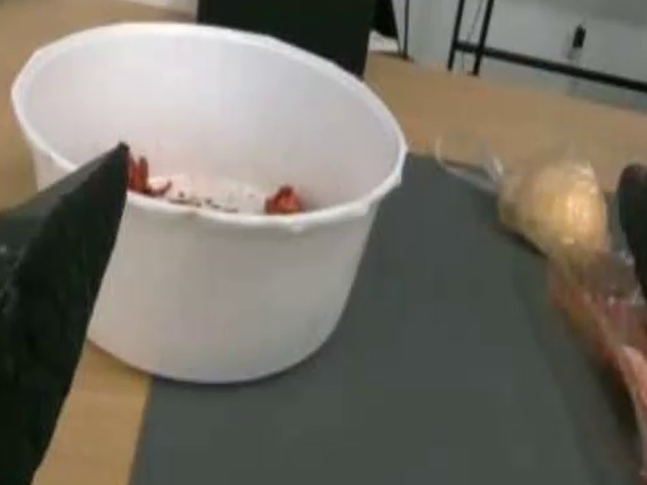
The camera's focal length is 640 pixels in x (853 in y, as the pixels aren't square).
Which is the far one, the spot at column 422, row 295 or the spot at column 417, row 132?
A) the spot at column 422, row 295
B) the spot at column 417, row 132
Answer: B
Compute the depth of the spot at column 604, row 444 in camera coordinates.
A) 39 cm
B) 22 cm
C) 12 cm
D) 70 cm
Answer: A
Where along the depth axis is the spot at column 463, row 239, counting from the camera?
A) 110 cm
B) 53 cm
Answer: B
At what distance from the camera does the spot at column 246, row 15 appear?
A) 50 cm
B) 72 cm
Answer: B
